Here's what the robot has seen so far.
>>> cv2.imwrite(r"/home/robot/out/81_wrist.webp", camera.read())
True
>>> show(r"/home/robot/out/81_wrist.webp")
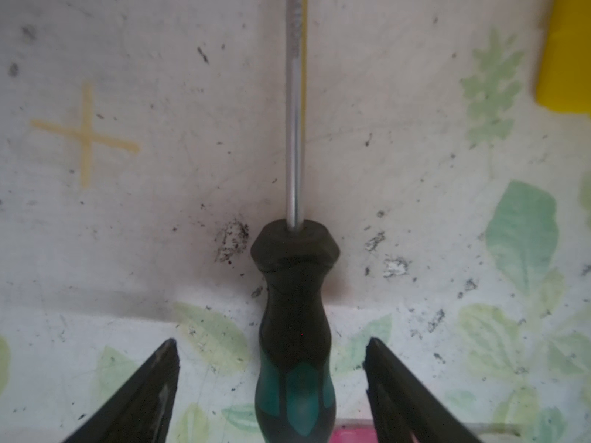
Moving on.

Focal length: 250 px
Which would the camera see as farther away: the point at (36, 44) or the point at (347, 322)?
The point at (347, 322).
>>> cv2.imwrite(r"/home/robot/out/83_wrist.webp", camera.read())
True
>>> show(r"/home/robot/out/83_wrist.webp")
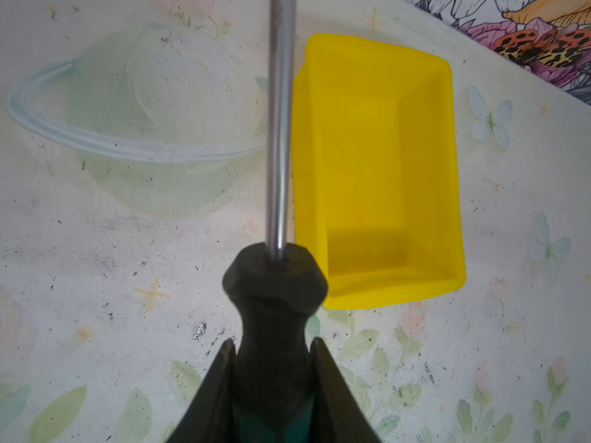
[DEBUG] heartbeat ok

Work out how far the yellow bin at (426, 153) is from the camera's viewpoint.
Approximately 32.3 centimeters.
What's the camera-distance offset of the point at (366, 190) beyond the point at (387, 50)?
Approximately 7.1 centimeters.
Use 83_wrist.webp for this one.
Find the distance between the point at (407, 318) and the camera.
Approximately 36.1 centimeters.
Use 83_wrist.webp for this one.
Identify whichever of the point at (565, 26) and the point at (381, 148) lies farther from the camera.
The point at (565, 26).
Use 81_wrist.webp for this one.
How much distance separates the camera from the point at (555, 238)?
Approximately 11.7 centimeters.
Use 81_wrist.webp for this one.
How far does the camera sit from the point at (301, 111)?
Approximately 8.3 centimeters.
